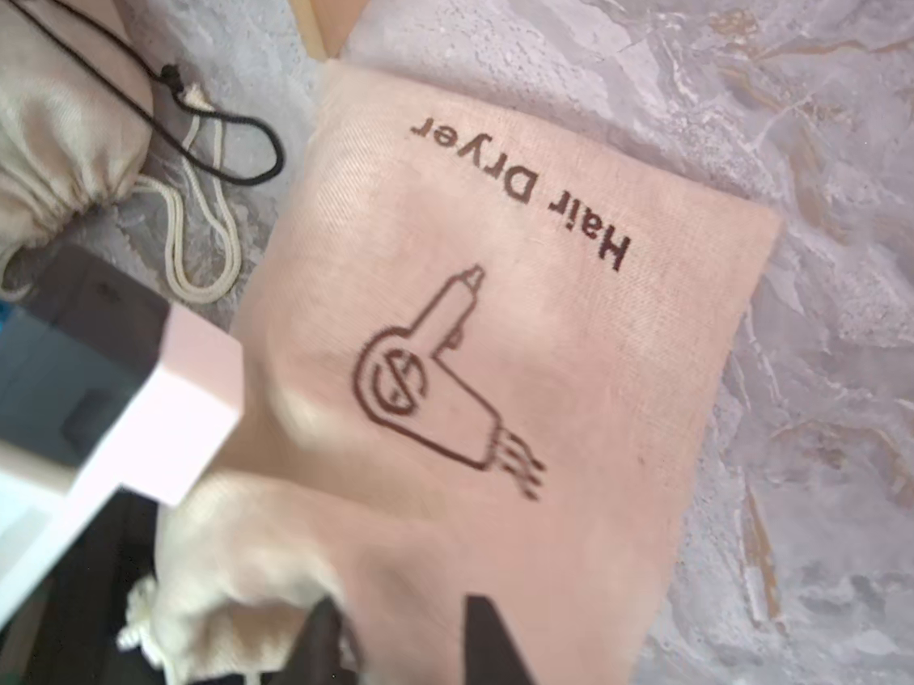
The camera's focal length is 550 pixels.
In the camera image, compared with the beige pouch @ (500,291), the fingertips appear lower.
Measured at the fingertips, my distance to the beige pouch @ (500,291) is 17.2 cm.
